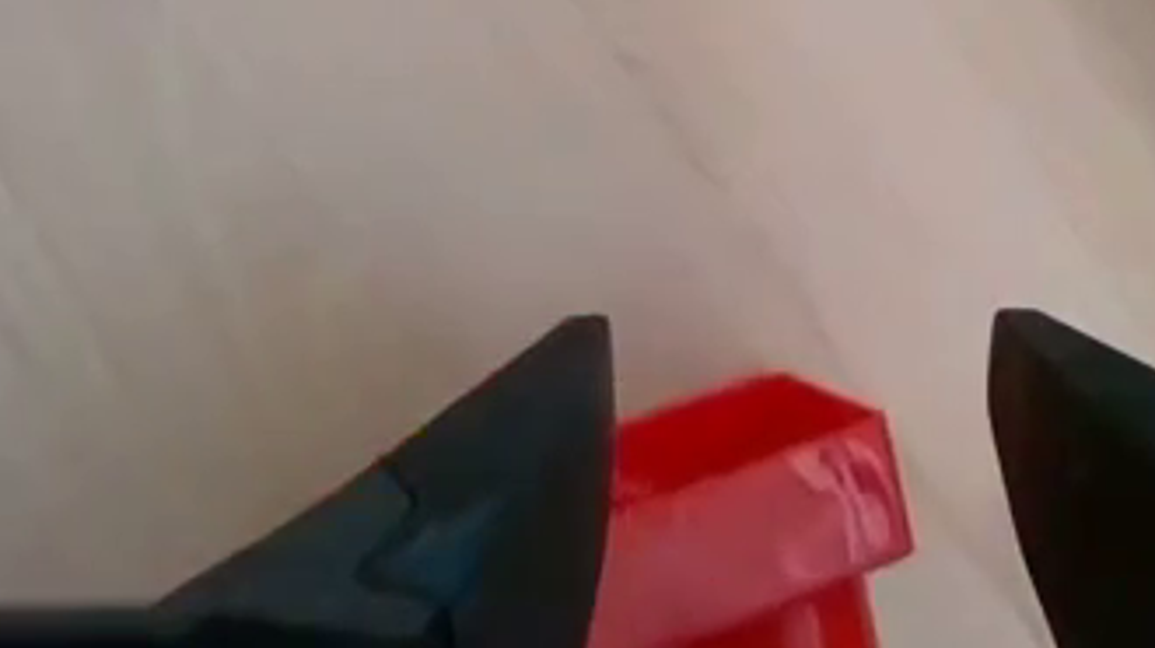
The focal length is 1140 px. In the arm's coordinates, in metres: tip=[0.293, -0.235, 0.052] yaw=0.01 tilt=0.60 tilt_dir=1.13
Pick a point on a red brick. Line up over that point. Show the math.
Red brick: at (743, 562)
Going straight down, the gripper lands at: (642, 369)
Error right in the picture ≈ 0.004 m
Error up in the picture ≈ -0.022 m
Picture right, in the arm's axes = (cos(yaw), sin(yaw)) = (cos(0.01), sin(0.01)) = (1.000, 0.010)
Picture up, in the arm's axes = (-sin(yaw), cos(yaw)) = (-0.010, 1.000)
Move = error right · picture right + error up · picture up = 0.004 · (1.000, 0.010) + (-0.022) · (-0.010, 1.000) = (0.004, -0.022) m
Goal = tip + move = (0.293, -0.235) + (0.004, -0.022) = (0.297, -0.257) m
Length of the move = √(0.004² + (-0.022)²) = 0.022 m
Lined up to begin with (within 0.02 m)? 0.022 ≥ 0.02, so no
